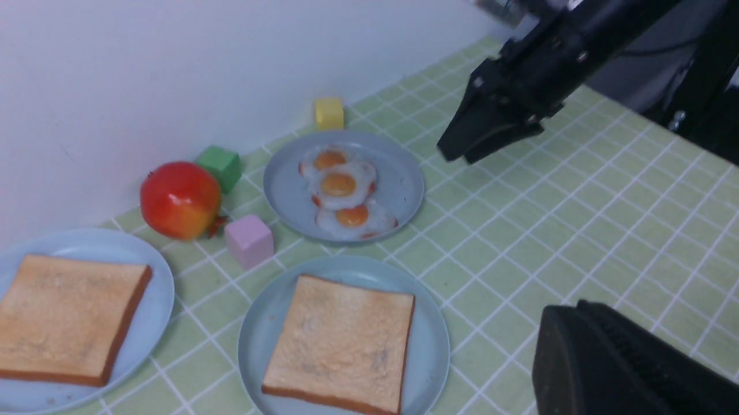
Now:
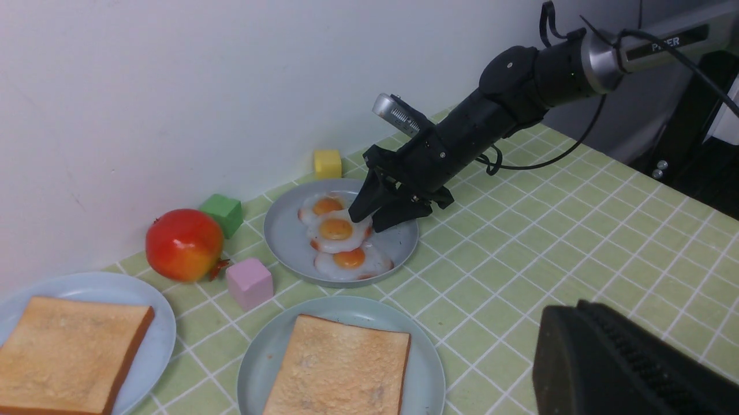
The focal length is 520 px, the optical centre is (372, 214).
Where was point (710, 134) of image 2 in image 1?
[732, 83]
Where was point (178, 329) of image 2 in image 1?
[177, 289]
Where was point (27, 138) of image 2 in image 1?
[7, 89]
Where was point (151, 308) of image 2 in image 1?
[148, 267]
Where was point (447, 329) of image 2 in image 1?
[452, 290]
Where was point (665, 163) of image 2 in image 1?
[682, 114]
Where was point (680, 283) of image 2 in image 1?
[693, 243]
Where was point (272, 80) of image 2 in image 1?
[269, 24]
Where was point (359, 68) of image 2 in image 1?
[363, 10]
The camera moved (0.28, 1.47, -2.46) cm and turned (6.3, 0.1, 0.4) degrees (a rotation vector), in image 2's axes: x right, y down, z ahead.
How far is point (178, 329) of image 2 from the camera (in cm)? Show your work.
In image 1: (177, 289)
Lens distortion: small
Without the rotation = (177, 289) rotated by (-6.3, -0.1, -0.4) degrees = (172, 350)
Disparity in y = 350 - 329 = 21 px
Pixels from centre = 350 - 214 = 136 px
Depth = (focal length * move down - pixels from centre * move ahead) / disparity = (520 * 1.47 - 136 * (-2.46)) / 21 = (764.4 - (-334.56)) / 21 = 1098.96 / 21 = 52.3 cm
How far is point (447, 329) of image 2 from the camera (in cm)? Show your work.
In image 1: (452, 290)
Lens distortion: small
Without the rotation = (452, 290) rotated by (-6.3, -0.1, -0.4) degrees = (454, 349)
Disparity in y = 349 - 329 = 20 px
Pixels from centre = 349 - 214 = 135 px
Depth = (focal length * move down - pixels from centre * move ahead) / disparity = (520 * 1.47 - 135 * (-2.46)) / 20 = (764.4 - (-332.1)) / 20 = 1096.5 / 20 = 54.8 cm
